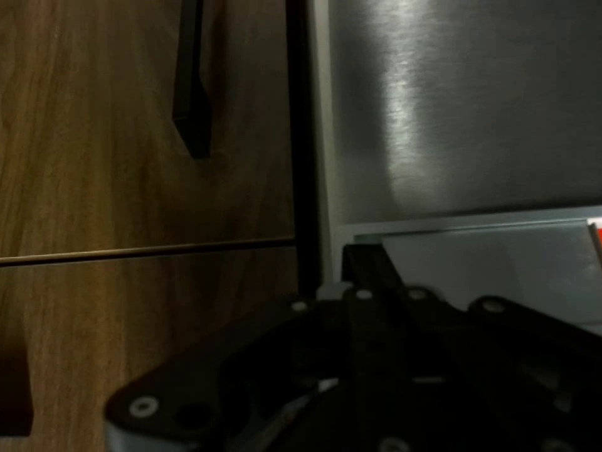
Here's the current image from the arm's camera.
1. How far away from the viewer does the point at 193,239 sit?
229 mm
2. Camera distance of the point at 166,424?
81 mm
3. What's the depth to the point at 363,375?
88 mm
4. Which is the far one, the point at 26,178 or the point at 495,231?
the point at 26,178
5. Find the distance between the point at 166,424 and the point at 26,178.
226 mm
6. Please give distance of the point at 363,375 from the point at 422,57.
192 mm
7. Depth reading at the point at 422,57?
235 mm
